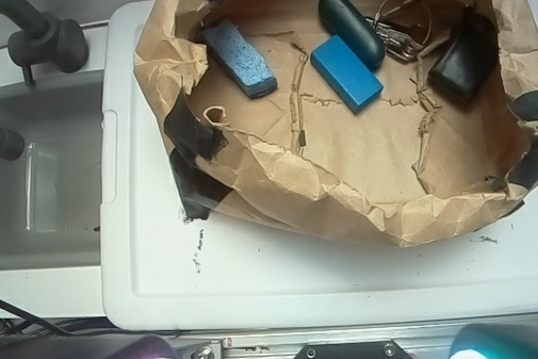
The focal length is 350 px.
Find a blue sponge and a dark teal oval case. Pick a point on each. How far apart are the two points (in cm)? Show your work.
Blue sponge: at (240, 58), depth ≈ 27.7 cm
Dark teal oval case: at (351, 14), depth ≈ 27.8 cm
Difference across the image ≈ 9.7 cm
Depth difference = 27.8 − 27.7 = 0.1 cm
Distance = √(difference across the image² + depth difference²) = √(9.7² + 0.1²) = 9.7 cm
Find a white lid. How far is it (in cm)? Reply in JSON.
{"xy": [344, 275], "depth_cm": 29.0}
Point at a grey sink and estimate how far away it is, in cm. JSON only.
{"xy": [35, 186], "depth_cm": 31.8}
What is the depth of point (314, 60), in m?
0.286
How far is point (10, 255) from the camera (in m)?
0.315
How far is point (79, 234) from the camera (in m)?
0.315
